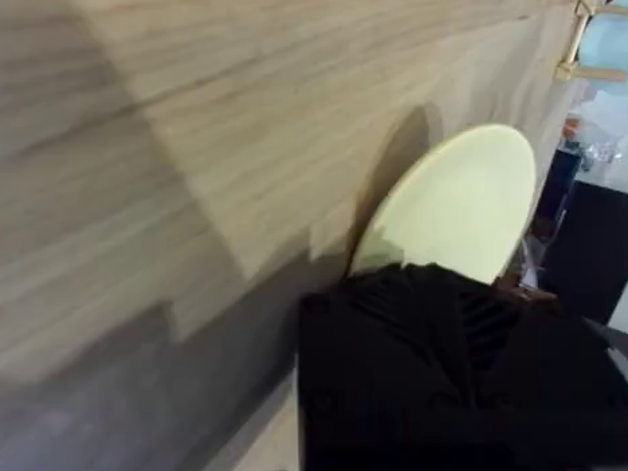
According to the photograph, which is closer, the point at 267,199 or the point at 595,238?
the point at 267,199

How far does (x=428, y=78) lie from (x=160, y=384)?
158mm

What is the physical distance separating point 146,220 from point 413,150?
14.9cm

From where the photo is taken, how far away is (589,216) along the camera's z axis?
2.310 m

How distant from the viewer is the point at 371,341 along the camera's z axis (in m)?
0.147

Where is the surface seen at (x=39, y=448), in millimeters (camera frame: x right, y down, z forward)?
(-49, 38, 84)

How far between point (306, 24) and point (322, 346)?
8.8 centimetres

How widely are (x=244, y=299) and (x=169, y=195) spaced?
4.6 cm

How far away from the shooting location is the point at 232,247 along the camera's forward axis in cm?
11.7

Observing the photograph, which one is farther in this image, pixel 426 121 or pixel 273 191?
pixel 426 121

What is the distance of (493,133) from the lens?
0.194 m

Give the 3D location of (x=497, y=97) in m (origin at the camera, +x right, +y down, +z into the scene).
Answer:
(0.122, -0.092, 0.334)

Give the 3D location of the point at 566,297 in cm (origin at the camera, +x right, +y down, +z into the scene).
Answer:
(120.9, 29.6, 241.0)

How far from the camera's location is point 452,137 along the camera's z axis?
0.187 m

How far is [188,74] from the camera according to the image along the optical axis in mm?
88

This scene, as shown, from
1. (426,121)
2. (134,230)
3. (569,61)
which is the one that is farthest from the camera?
(569,61)

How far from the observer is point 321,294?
0.497ft

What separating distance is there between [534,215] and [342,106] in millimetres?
2395

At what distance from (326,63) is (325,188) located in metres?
0.038

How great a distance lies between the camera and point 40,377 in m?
0.080

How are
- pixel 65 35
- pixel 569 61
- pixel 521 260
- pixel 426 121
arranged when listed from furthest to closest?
pixel 521 260
pixel 569 61
pixel 426 121
pixel 65 35

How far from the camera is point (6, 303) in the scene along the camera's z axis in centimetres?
7.0
